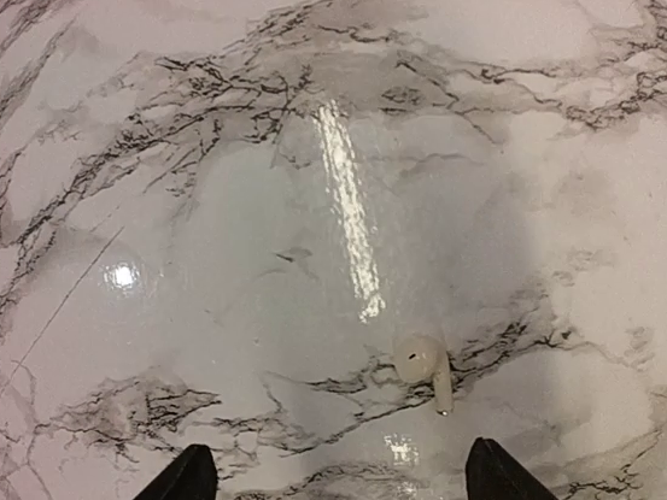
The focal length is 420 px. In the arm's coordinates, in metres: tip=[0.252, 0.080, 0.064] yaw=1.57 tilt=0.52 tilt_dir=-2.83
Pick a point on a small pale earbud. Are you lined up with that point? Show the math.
Small pale earbud: at (419, 356)
Where the gripper would land: (367, 400)
Error right in the image ≈ 0.019 m
Error up in the image ≈ 0.019 m
Image right, in the arm's axes = (cos(yaw), sin(yaw)) = (cos(1.57), sin(1.57)) = (0.001, 1.000)
Image up, in the arm's axes = (-sin(yaw), cos(yaw)) = (-1.000, 0.001)
Move = error right × image right + error up × image up = 0.019 × (0.001, 1.000) + 0.019 × (-1.000, 0.001) = (-0.019, 0.019) m
Goal = tip + move = (0.252, 0.080) + (-0.019, 0.019) = (0.233, 0.099) m
Length of the move = √((-0.019)² + 0.019²) = 0.027 m
Lined up (within 0.02 m)? 0.027 ≥ 0.02, so no
